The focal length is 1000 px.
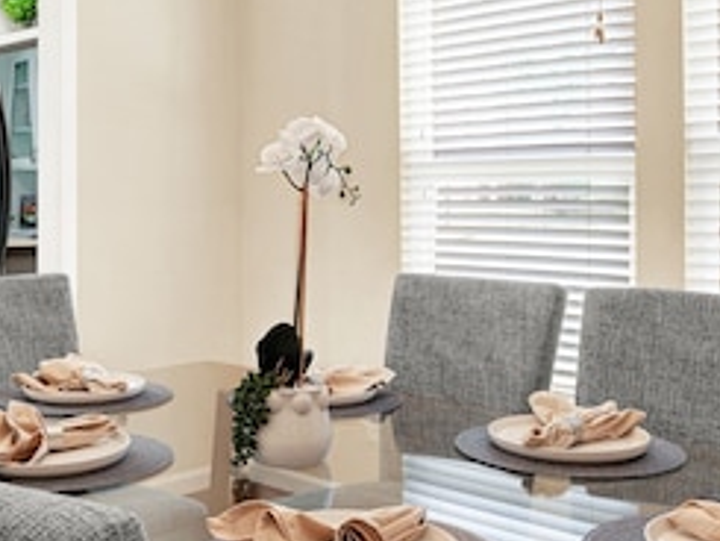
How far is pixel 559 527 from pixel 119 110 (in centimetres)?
260

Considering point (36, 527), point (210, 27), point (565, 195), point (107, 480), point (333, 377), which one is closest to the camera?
point (36, 527)

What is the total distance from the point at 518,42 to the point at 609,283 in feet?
2.70

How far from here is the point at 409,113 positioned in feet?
11.5

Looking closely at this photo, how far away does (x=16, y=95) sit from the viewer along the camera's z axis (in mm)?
4329

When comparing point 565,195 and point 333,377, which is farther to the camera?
point 565,195

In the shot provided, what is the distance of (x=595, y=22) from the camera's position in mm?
3040

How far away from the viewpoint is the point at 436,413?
6.63 ft

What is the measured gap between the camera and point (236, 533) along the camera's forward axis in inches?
48.0

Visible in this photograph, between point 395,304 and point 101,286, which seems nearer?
point 395,304

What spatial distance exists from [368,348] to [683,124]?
135 centimetres

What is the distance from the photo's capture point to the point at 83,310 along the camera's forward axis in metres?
3.45

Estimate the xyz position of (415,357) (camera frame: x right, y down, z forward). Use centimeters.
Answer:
(13, 20, 244)

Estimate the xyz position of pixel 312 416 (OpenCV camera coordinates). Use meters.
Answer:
(-0.08, 0.23, 1.59)

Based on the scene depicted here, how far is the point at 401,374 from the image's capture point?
2.45 m

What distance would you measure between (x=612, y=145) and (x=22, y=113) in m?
2.59

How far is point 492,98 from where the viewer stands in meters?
3.32

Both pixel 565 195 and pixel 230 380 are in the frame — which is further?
pixel 565 195

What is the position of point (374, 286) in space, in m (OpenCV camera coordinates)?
(0.04, 0.05, 3.64)

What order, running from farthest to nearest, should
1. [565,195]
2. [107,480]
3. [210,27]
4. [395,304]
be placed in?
[210,27] > [565,195] > [395,304] > [107,480]

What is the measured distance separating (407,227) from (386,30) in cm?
71

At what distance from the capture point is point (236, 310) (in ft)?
13.2

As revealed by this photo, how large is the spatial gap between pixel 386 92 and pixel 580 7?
77 cm
